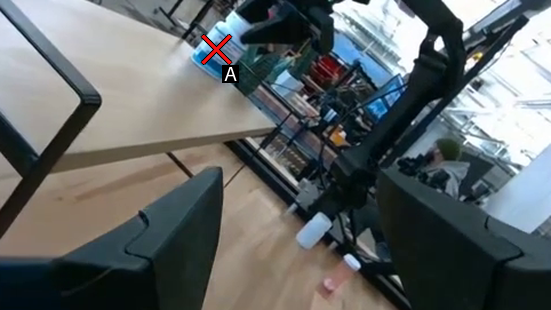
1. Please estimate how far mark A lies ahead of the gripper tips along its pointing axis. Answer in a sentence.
The forward distance from the fingertips along the gripper's pointing direction to mark A is 0.397 metres.
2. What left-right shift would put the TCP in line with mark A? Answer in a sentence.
Measured left/right from the fingertips, mark A sits 0.087 metres to the left.
